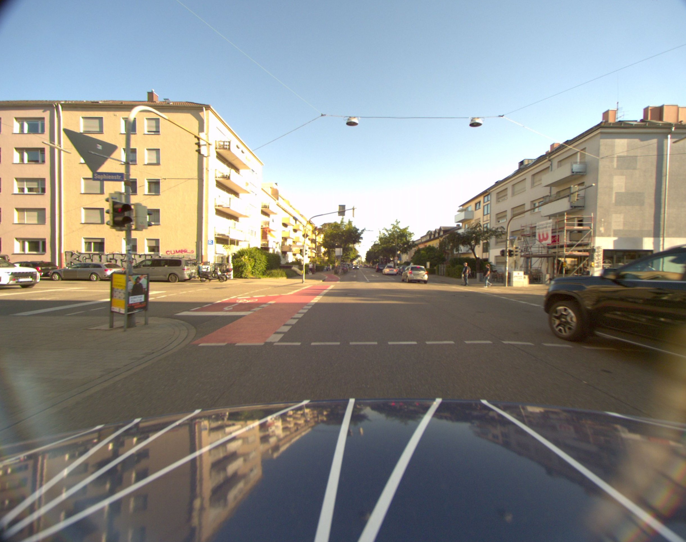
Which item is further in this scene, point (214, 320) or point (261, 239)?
point (261, 239)

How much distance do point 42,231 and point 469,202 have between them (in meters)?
52.6

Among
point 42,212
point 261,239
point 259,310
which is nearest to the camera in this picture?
point 259,310

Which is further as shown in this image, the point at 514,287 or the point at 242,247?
the point at 242,247

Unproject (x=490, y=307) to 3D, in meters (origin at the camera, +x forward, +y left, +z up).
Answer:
(9.25, -5.44, -1.34)

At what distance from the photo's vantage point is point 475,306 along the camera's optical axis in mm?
9345

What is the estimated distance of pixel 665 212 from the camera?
62.0 feet

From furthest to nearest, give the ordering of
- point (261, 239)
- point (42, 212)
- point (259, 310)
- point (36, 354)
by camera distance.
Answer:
point (261, 239) > point (42, 212) > point (259, 310) > point (36, 354)

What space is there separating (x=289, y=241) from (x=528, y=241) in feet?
139

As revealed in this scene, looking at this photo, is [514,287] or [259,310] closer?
[259,310]

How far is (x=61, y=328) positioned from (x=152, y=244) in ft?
69.2

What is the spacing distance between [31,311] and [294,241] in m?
50.1

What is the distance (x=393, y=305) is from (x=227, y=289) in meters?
10.8

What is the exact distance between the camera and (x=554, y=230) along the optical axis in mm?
23548

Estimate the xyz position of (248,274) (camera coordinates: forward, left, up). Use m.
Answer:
(24.07, 8.69, -0.28)

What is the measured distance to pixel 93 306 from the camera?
32.3ft

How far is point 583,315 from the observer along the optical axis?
4550 mm

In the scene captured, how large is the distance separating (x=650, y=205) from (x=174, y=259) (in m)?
36.9

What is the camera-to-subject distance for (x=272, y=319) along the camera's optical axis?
24.7ft

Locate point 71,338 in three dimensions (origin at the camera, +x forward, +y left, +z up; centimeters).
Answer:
(579, 588, -145)

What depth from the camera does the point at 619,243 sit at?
754 inches

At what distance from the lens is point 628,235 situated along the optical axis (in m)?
19.1

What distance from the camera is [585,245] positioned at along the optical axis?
66.3 feet
